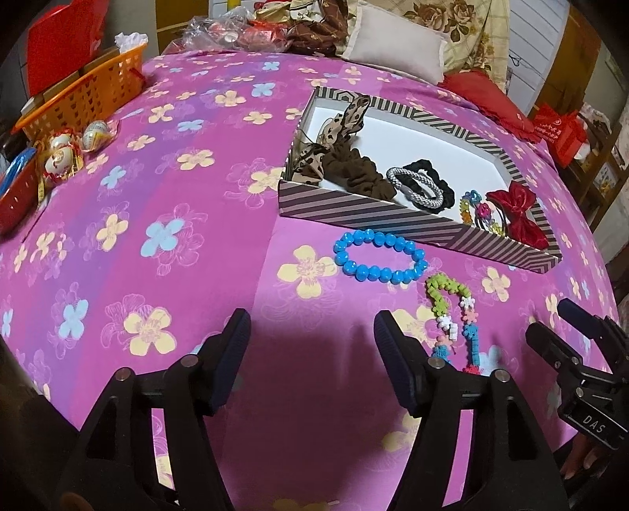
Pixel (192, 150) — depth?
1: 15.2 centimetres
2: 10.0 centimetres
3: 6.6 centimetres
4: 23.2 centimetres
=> 4
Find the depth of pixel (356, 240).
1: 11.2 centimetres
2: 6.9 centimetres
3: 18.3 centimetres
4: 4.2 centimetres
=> 3
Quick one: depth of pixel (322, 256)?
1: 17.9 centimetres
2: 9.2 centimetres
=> 1
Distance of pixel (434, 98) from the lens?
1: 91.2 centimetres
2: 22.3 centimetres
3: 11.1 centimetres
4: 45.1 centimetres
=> 4
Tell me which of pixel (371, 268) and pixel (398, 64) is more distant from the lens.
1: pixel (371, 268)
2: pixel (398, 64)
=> 2
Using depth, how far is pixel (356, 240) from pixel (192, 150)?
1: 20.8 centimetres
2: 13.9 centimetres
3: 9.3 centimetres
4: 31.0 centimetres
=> 1
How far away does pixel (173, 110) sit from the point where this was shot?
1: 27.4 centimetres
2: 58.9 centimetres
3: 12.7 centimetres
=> 1
